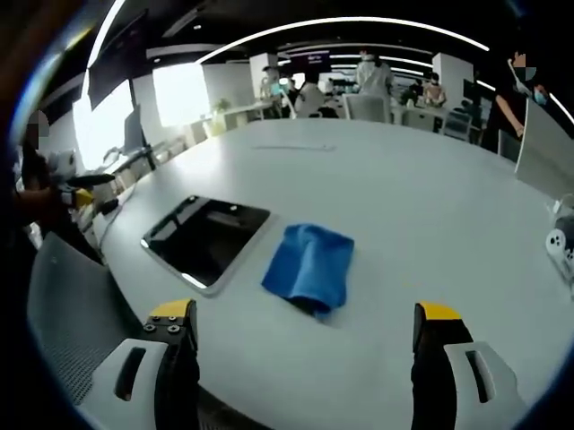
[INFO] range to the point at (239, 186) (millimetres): 393
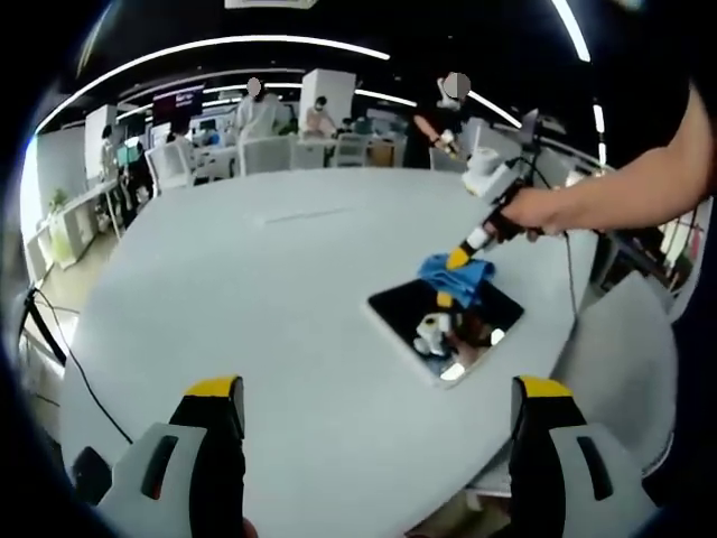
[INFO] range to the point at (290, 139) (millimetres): 1563
